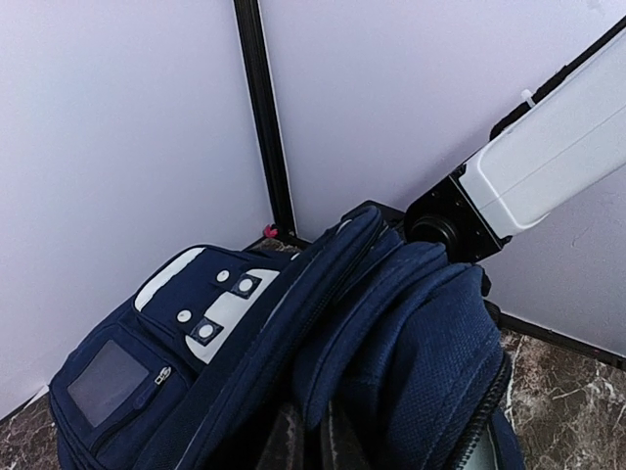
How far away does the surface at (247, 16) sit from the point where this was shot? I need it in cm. 47.9 cm
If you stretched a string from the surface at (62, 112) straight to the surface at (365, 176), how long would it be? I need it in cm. 45.7 cm
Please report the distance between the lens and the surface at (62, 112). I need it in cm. 33.9 cm
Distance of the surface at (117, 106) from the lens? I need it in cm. 39.8 cm
